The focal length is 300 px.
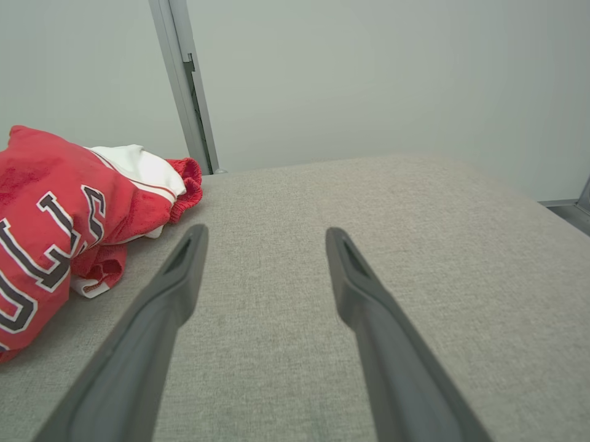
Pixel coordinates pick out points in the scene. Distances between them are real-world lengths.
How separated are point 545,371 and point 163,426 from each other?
0.694ft

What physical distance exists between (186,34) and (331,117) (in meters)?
0.336

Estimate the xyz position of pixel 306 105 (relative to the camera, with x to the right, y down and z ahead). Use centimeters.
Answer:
(2.4, -24.8, 64.3)

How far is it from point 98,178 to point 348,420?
0.229m

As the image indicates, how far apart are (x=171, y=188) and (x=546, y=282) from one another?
1.050 feet

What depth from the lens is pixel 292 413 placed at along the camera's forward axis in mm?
158

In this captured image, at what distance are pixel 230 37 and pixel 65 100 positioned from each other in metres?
0.372

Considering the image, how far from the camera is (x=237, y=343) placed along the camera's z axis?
0.624 feet

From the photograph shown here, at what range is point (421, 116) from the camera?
2.234ft

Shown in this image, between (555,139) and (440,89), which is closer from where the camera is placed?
(440,89)

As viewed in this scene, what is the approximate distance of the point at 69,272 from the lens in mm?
176

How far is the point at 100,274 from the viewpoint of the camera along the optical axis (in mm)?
226

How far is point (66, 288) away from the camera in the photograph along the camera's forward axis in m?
0.179

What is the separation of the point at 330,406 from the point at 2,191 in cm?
25.2

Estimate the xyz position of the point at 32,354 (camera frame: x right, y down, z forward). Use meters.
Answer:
(-0.178, 0.091, 0.184)

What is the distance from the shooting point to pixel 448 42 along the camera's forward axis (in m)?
0.602

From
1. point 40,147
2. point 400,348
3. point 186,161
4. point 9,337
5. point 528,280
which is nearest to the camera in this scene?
point 400,348

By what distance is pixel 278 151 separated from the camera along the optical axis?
0.693 m

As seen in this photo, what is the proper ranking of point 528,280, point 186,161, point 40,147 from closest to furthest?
point 40,147, point 528,280, point 186,161

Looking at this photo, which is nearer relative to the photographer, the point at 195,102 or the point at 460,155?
the point at 195,102

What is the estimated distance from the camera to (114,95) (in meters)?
0.584

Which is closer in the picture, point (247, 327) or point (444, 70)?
point (247, 327)

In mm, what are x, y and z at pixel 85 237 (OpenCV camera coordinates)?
(-139, 11, 185)
